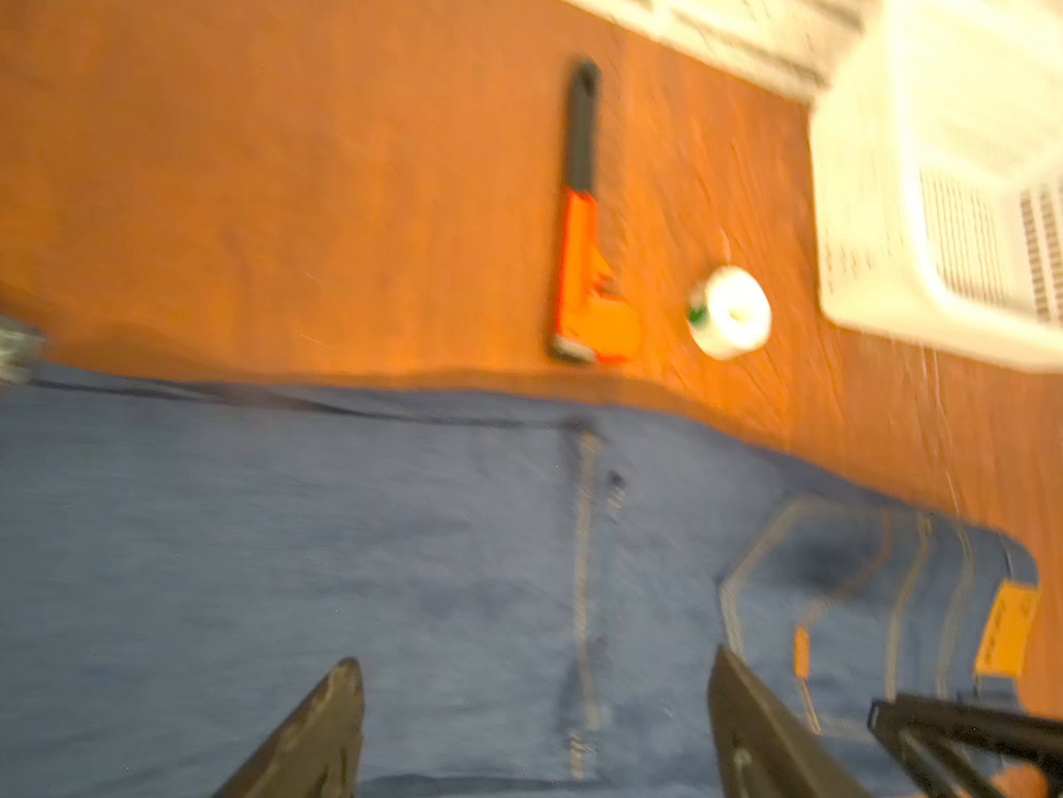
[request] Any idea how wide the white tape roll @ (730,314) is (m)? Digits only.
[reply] 0.061
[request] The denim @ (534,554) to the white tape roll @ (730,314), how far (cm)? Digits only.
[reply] 22.0
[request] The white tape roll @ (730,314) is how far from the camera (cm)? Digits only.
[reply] 34.6
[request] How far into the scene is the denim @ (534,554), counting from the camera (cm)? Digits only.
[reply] 27.8
